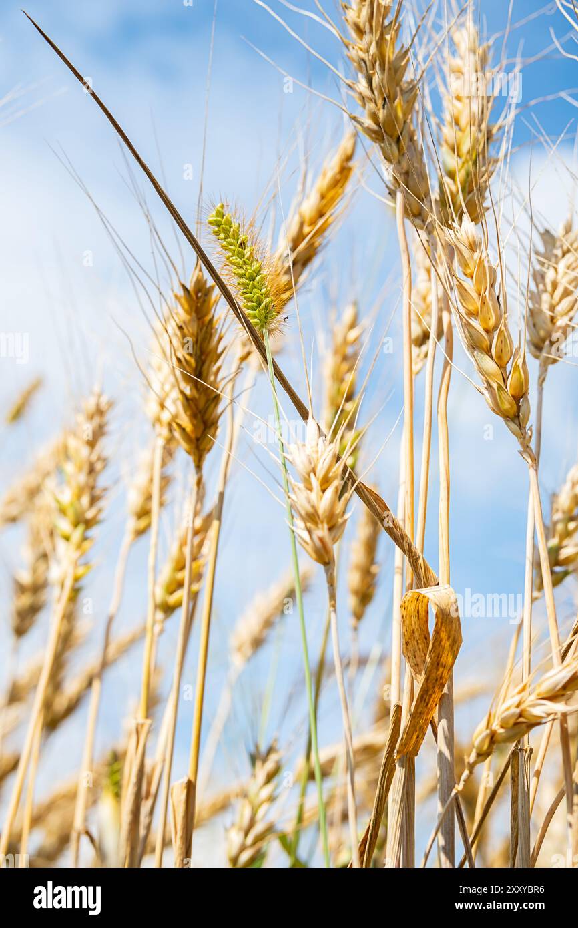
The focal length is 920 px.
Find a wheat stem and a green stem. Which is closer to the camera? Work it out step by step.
Wheat stem: pixel (446, 699), depth ~ 31.4 cm
Green stem: pixel (301, 608), depth ~ 27.0 cm
Comparison: 27.0 < 31.4
Closer to the camera: green stem
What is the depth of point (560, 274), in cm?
40.9
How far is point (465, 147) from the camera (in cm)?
39.9
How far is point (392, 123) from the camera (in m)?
0.351
